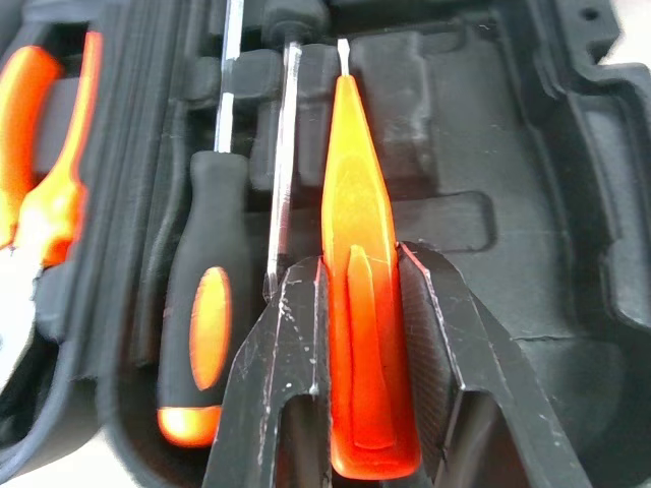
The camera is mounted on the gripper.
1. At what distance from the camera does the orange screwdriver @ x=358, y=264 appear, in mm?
89
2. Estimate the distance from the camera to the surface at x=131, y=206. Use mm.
112
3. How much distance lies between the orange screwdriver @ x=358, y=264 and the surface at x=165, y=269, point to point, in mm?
57
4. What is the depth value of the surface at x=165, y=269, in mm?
111
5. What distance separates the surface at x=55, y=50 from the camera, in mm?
151
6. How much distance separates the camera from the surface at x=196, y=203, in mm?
114
